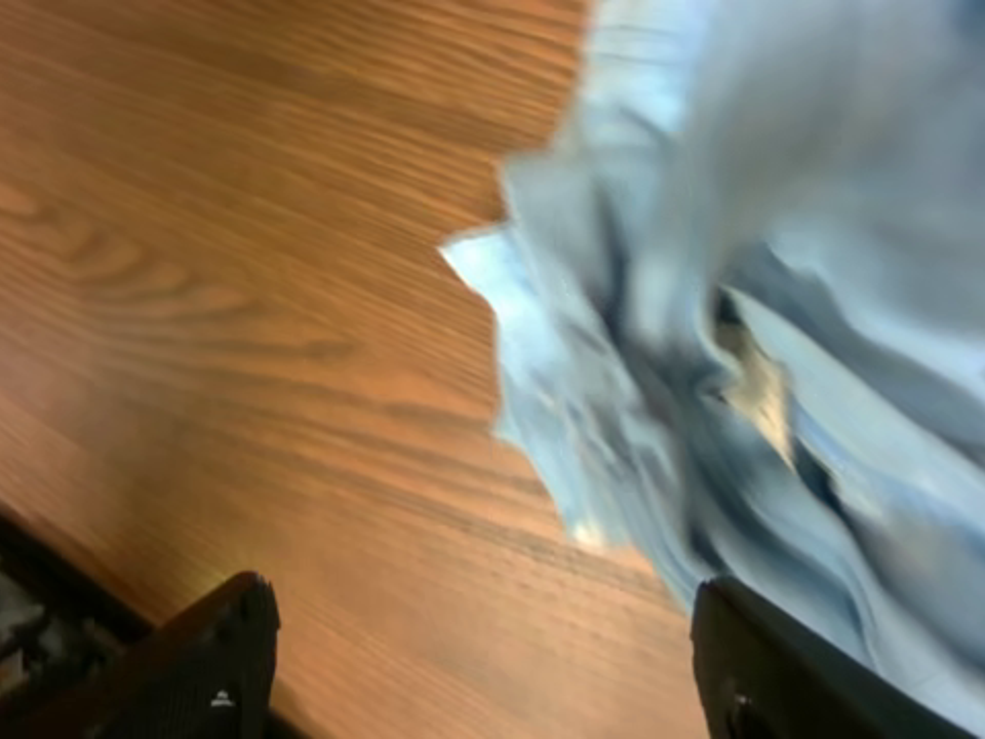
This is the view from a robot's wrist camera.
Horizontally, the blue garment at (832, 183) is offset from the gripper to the right.
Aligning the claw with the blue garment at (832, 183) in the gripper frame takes 7.1 centimeters right and 4.9 centimeters up.
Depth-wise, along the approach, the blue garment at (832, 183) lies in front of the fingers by 6.8 centimeters.
